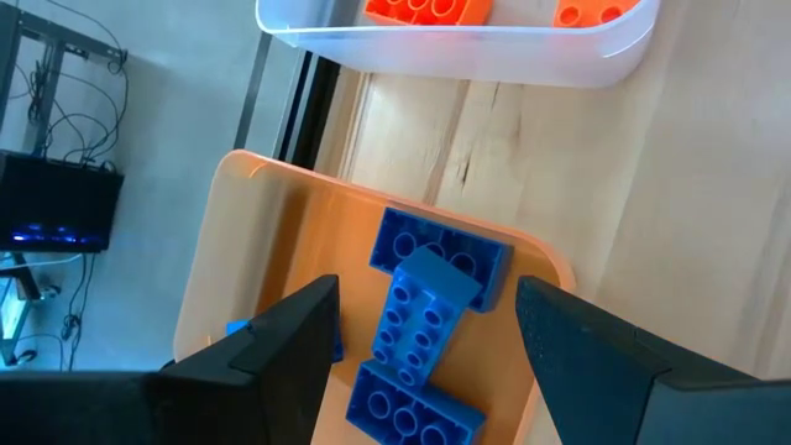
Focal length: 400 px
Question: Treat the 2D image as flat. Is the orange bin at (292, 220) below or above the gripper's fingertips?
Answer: above

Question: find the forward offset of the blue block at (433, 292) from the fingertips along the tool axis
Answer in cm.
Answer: 4.4 centimeters

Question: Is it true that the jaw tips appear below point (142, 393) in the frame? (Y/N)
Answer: N

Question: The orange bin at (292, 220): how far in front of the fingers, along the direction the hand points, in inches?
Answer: 5.9 inches

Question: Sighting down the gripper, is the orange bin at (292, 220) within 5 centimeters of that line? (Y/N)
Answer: N

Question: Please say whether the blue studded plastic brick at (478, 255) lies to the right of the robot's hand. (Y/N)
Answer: Y

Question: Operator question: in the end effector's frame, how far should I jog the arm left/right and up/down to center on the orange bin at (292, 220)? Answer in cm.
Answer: left: 8.0 centimeters, down: 3.1 centimeters

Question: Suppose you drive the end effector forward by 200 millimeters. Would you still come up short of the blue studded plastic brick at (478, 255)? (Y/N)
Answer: N

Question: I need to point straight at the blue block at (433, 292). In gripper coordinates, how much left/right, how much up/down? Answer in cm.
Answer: right: 0.3 centimeters, down: 2.4 centimeters

